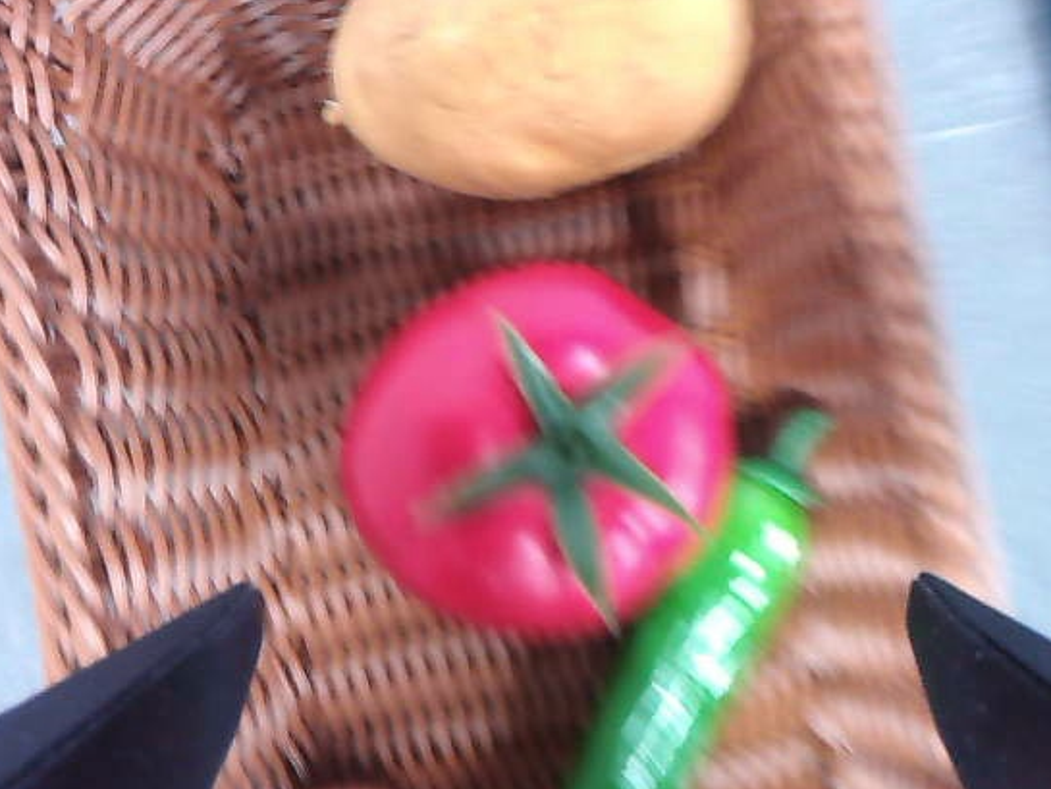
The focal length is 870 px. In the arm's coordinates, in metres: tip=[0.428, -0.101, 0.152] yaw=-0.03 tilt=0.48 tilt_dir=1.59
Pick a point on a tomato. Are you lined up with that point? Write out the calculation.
Tomato: pixel (444, 419)
Where the gripper would land: (600, 576)
Error right in the image ≈ -0.030 m
Error up in the image ≈ 0.030 m
Image right, in the arm's axes = (cos(yaw), sin(yaw)) = (cos(-0.03), sin(-0.03)) = (1.000, -0.030)
Image up, in the arm's axes = (-sin(yaw), cos(yaw)) = (0.030, 1.000)
Move = error right × image right + error up × image up = -0.030 × (1.000, -0.030) + 0.030 × (0.030, 1.000) = (-0.029, 0.031) m
New position = tip + move = (0.428, -0.101) + (-0.029, 0.031) = (0.399, -0.070) m
Length of the move = √((-0.029)² + 0.031²) = 0.042 m
Lined up (within 0.02 m)? 0.042 ≥ 0.02, so no
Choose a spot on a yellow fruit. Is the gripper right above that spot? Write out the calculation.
Yellow fruit: pixel (512, 62)
Where the gripper would land: (600, 576)
Error right in the image ≈ -0.017 m
Error up in the image ≈ 0.103 m
Image right, in the arm's axes = (cos(yaw), sin(yaw)) = (cos(-0.03), sin(-0.03)) = (1.000, -0.030)
Image up, in the arm's axes = (-sin(yaw), cos(yaw)) = (0.030, 1.000)
Move = error right × image right + error up × image up = -0.017 × (1.000, -0.030) + 0.103 × (0.030, 1.000) = (-0.014, 0.104) m
New position = tip + move = (0.428, -0.101) + (-0.014, 0.104) = (0.414, 0.003) m
Length of the move = √((-0.014)² + 0.104²) = 0.105 m
Lined up (within 0.02 m)? 0.105 ≥ 0.02, so no
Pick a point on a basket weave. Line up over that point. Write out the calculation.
Basket weave: pixel (195, 255)
Where the gripper would land: (600, 576)
Error right in the image ≈ -0.103 m
Error up in the image ≈ 0.077 m
Image right, in the arm's axes = (cos(yaw), sin(yaw)) = (cos(-0.03), sin(-0.03)) = (1.000, -0.030)
Image up, in the arm's axes = (-sin(yaw), cos(yaw)) = (0.030, 1.000)
Move = error right × image right + error up × image up = -0.103 × (1.000, -0.030) + 0.077 × (0.030, 1.000) = (-0.101, 0.080) m
New position = tip + move = (0.428, -0.101) + (-0.101, 0.080) = (0.327, -0.021) m
Length of the move = √((-0.101)² + 0.080²) = 0.129 m
Lined up to begin with (within 0.02 m)? 0.129 ≥ 0.02, so no
